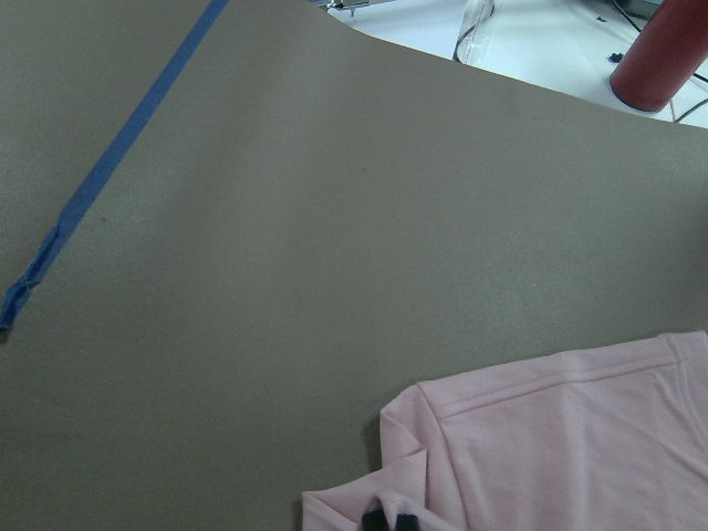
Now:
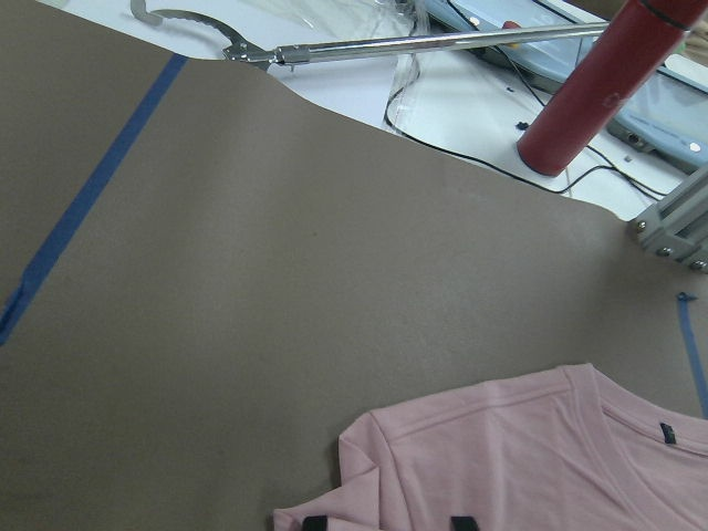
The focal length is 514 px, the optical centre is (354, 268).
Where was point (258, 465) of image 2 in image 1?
[284, 442]
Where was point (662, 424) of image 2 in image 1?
out of view
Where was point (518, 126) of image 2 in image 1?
[611, 59]
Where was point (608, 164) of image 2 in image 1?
out of view
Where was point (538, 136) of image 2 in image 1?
[634, 66]
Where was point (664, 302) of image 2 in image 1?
out of view
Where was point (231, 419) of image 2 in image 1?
[255, 389]
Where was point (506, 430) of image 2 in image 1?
[589, 410]
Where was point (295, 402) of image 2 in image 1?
[330, 370]
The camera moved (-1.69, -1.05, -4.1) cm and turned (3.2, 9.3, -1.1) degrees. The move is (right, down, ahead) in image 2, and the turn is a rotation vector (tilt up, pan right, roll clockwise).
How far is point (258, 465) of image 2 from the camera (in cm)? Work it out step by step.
In image 1: (284, 442)
Lens distortion: small
Without the rotation = (284, 442) rotated by (-3.2, -9.3, 1.1) degrees = (190, 480)
Disparity in x = 190 - 258 = -68 px
Pixels from centre = 190 - 354 = -164 px
Depth = (focal length * move right - pixels from centre * move ahead) / disparity = (514 * (-1.69) - (-164) * (-4.1)) / (-68) = (-868.66 - 672.4) / (-68) = -1541.06 / (-68) = 22.7 cm
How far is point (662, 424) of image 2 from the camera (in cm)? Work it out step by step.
In image 1: out of view, so can't triangulate
Depth: about 31.4 cm
